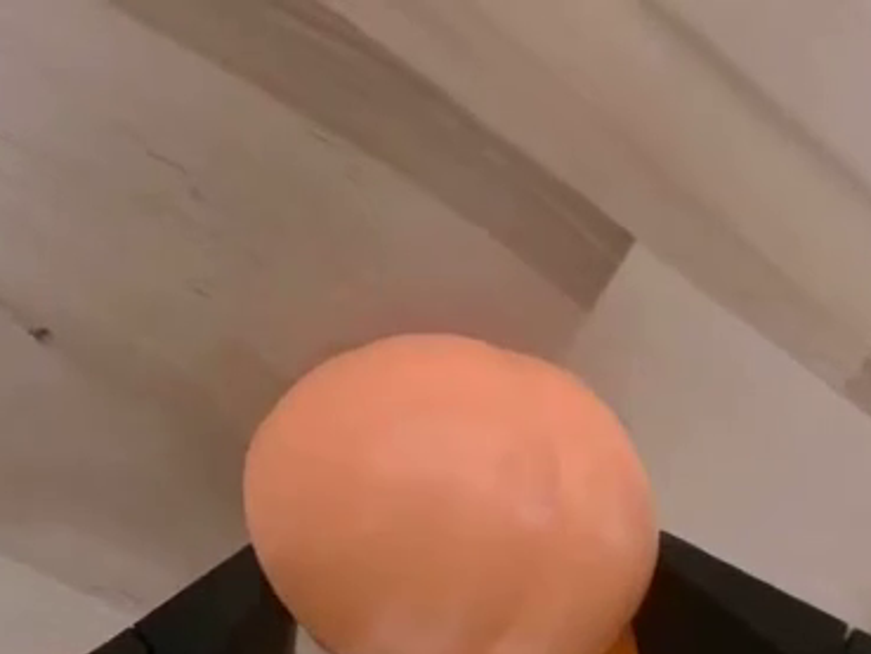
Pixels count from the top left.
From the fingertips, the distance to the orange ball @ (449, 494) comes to 3.3 cm.
